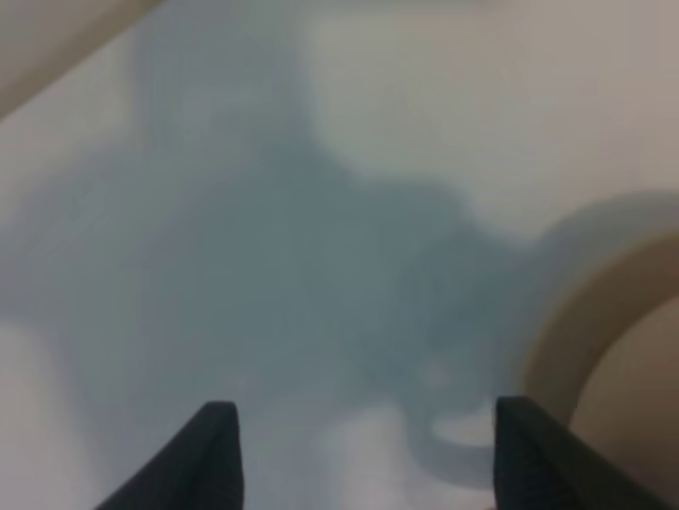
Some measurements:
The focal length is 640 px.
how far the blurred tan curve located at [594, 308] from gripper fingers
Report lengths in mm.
86 millimetres.
